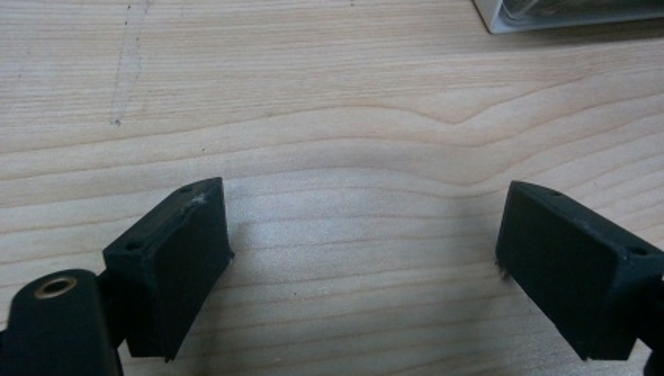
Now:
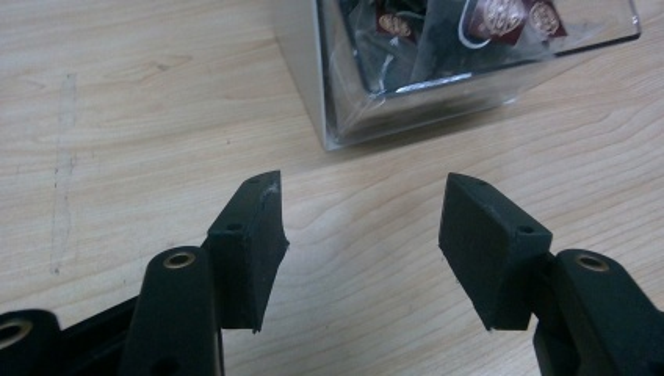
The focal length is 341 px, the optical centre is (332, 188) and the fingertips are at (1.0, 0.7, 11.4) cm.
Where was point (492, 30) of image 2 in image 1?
out of view
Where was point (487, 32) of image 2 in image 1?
out of view
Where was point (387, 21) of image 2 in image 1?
out of view
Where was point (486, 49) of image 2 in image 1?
out of view
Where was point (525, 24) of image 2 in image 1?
out of view
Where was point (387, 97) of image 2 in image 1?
out of view
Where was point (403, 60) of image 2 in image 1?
out of view
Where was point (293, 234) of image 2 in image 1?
[440, 129]
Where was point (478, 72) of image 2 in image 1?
out of view
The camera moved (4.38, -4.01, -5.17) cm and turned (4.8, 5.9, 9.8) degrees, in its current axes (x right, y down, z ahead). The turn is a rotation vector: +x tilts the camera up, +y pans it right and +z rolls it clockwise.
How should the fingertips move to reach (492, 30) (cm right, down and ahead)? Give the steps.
Match in image 1: out of view, so can't triangulate
Estimated depth ≈ 12.7 cm
Right of the camera = (x − centre x) × depth ÷ focal length = (492 − 332) × 12.7 ÷ 341 = 6.0 cm
Down from the camera = (y − centre y) × depth ÷ focal length = (30 − 188) × 12.7 ÷ 341 = -5.9 cm
Offset = (right, down, depth) − fingertips = (6.0, -5.9, 12.7) − (1.0, 0.7, 11.4) = (5.0, -6.6, 1.3) cm
Between the fingers? no
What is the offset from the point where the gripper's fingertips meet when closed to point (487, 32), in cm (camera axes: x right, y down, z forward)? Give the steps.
Match in image 1: out of view, so can't triangulate
Estimated depth ≈ 12.7 cm
Right of the camera ≈ 5.9 cm
Down from the camera ≈ -5.9 cm
Offset = (right, down, depth) − fingertips = (5.9, -5.9, 12.7) − (1.0, 0.7, 11.4) = (4.9, -6.6, 1.3) cm
Between the fingers? no
